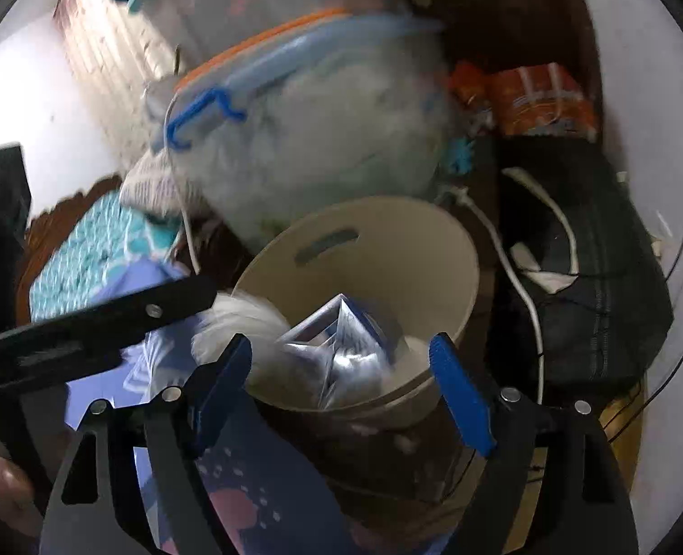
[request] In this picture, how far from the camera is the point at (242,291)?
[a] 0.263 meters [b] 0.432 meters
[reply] [a]
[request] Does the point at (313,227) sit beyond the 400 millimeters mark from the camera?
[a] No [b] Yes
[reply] [a]
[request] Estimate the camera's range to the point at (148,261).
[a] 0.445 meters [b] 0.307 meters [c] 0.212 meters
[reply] [a]
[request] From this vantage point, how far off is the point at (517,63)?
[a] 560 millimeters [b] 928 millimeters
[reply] [a]
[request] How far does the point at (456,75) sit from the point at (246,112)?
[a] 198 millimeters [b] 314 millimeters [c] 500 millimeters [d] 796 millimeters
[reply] [d]
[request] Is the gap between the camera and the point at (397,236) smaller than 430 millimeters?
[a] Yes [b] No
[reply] [a]
